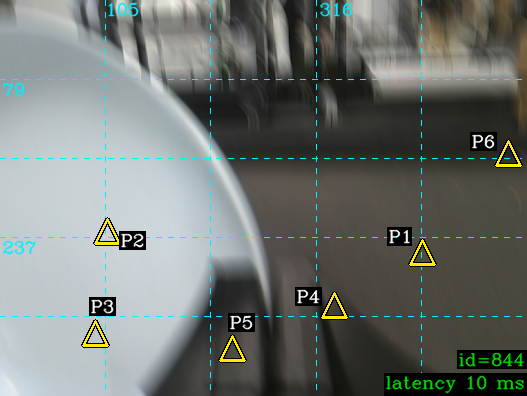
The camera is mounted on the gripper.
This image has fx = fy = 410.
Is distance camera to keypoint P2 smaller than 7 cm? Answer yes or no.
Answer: No
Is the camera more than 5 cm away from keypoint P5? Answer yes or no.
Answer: Yes
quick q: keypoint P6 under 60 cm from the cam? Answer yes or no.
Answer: No
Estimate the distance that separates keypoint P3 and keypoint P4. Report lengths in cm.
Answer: 10.8 cm
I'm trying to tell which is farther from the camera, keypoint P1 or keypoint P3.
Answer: Keypoint P1
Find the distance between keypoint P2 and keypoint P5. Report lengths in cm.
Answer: 9.0 cm
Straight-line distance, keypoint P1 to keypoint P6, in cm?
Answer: 49.7 cm
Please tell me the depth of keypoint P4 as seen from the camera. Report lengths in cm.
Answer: 8.9 cm
